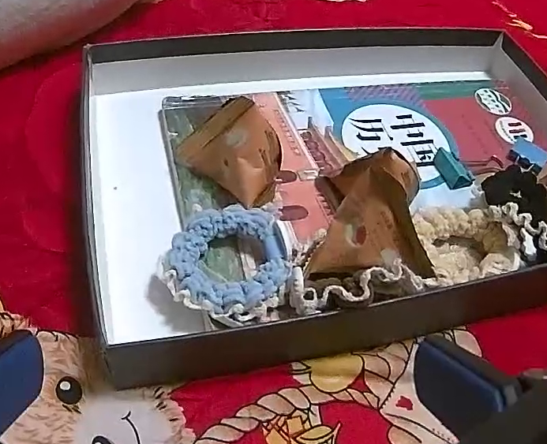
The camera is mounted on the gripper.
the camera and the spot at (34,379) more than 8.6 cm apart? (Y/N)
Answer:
Y
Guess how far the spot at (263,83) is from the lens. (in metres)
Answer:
0.393 m.
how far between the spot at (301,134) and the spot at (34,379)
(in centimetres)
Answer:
roughly 26.3 cm
